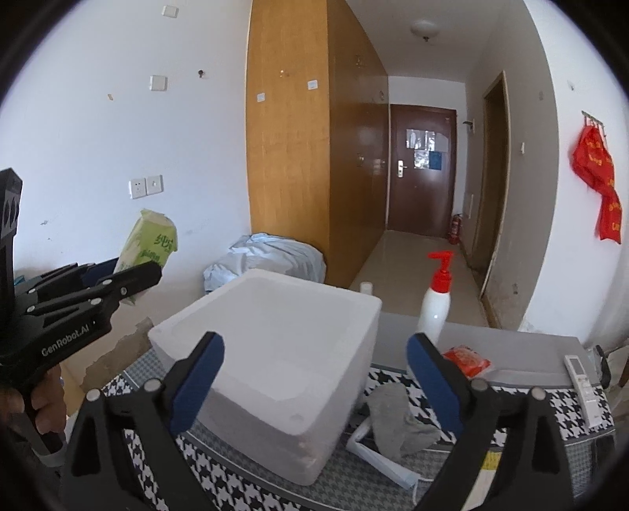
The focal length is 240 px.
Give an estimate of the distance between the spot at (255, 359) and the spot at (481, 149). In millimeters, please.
I get 2986 millimeters.
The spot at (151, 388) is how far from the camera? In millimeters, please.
Roughly 61 millimeters.
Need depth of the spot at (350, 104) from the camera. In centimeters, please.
Roughly 141.2 centimeters from the viewpoint.
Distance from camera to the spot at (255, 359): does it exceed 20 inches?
Nope.
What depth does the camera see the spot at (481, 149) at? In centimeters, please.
201.4 centimeters.
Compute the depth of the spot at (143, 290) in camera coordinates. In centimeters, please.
That's 13.8 centimeters.
